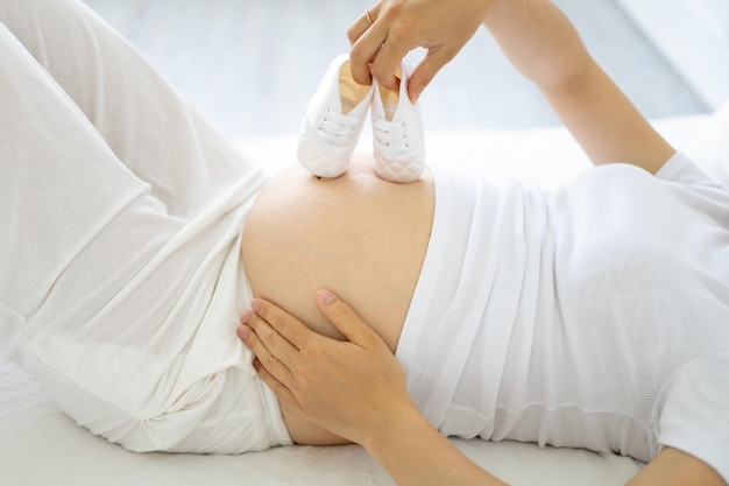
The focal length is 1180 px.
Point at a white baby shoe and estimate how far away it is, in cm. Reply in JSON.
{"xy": [333, 121], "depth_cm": 100.1}
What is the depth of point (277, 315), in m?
0.96
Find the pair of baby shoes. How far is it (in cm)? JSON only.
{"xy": [348, 122], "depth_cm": 100.2}
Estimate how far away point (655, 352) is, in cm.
92.7
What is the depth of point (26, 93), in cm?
92.4
